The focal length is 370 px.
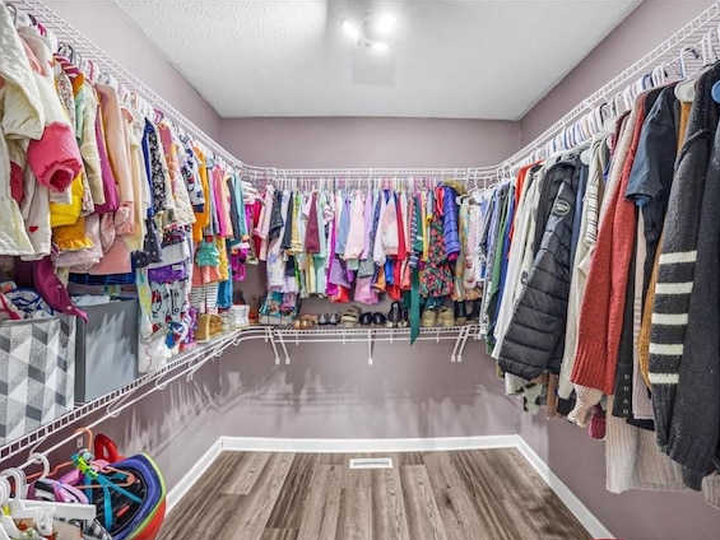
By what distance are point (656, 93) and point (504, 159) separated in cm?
203

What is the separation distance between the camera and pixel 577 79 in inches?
83.6

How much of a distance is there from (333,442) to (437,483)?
83 centimetres

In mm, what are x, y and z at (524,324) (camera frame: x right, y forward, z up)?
(509, 1131, -167)

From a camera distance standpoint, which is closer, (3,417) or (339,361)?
(3,417)

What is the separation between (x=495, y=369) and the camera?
285 centimetres

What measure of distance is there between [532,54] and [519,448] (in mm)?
2615

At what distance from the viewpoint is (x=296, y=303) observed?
266cm

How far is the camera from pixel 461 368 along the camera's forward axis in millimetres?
2828

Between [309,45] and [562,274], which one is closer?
[562,274]

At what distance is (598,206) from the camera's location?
1048 mm

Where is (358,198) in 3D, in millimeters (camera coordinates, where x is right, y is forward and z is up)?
(-3, 2498, 480)

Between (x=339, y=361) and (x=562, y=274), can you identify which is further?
(x=339, y=361)

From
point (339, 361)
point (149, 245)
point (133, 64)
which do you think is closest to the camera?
point (149, 245)

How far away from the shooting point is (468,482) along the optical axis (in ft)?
7.59

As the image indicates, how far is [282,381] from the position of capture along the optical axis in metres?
2.85

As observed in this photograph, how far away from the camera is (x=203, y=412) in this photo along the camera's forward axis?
258 centimetres

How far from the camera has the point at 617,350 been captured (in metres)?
0.87

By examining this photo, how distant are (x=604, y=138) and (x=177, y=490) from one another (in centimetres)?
271

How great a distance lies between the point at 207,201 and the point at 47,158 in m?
0.84

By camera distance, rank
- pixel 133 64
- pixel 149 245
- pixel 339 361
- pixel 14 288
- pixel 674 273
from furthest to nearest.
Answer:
pixel 339 361, pixel 133 64, pixel 149 245, pixel 14 288, pixel 674 273

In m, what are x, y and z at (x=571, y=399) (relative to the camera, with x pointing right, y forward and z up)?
(0.67, 1.14, -0.41)

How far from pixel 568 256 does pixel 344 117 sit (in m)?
2.19
